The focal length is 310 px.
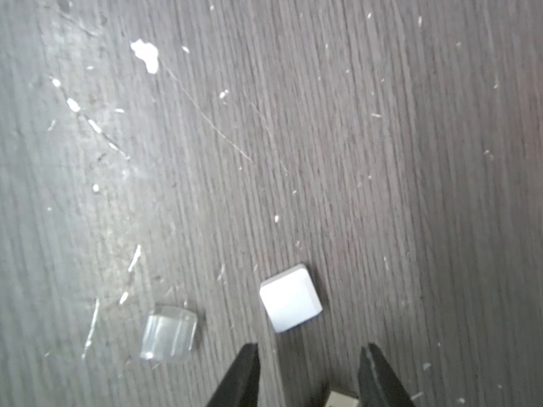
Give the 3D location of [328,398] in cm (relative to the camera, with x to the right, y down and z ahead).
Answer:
(2.2, 6.7, 11.5)

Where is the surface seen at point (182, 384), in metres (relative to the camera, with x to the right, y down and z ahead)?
(-0.030, 0.060, 0.118)

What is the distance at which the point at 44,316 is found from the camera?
0.385 feet

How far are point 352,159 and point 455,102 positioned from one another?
4.5 cm

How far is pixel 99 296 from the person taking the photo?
0.116 meters

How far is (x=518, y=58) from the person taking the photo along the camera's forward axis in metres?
0.103

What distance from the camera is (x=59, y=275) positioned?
0.116 m

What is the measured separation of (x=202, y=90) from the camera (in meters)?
0.108

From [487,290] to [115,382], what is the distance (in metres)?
0.142

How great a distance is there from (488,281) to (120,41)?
0.517 ft

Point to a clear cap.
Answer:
[168,333]

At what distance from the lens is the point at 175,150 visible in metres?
0.110

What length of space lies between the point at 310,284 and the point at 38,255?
0.091 m

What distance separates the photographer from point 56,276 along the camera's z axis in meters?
0.116

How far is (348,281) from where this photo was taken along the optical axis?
0.113 metres
